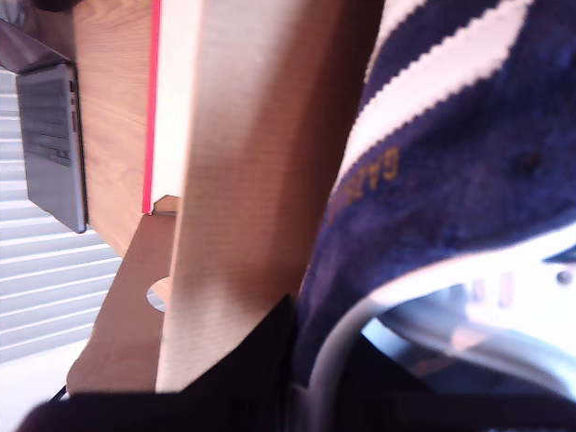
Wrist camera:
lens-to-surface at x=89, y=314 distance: 34.4 inches
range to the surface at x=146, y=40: 15.4 inches
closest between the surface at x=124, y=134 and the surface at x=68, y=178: The surface at x=124, y=134
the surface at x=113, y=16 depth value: 17.3 inches
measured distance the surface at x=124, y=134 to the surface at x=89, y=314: 21.9 inches
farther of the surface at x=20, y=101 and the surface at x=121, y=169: The surface at x=20, y=101
